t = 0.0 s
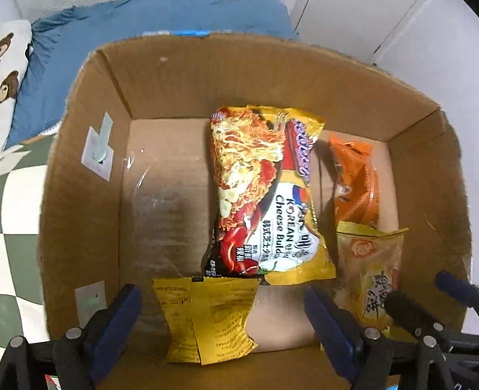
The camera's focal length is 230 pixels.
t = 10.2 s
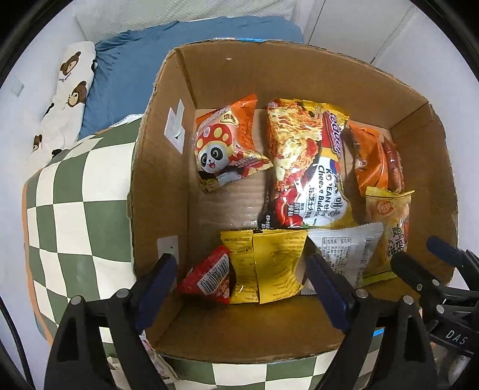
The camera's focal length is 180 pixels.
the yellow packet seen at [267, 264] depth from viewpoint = 158 millimetres.
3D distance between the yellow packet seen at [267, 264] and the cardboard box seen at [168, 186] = 109 millimetres.
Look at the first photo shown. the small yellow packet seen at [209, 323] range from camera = 146 millimetres.
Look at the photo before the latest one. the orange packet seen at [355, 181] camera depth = 196 millimetres.
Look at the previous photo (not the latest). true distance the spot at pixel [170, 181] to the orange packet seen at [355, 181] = 171 millimetres.
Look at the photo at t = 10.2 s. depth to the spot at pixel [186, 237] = 186 millimetres.
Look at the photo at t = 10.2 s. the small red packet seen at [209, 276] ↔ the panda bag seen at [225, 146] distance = 106 millimetres.
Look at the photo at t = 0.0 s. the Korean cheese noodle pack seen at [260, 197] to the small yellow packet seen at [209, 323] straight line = 102 millimetres.
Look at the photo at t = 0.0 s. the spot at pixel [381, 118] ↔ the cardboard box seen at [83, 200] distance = 280 millimetres.
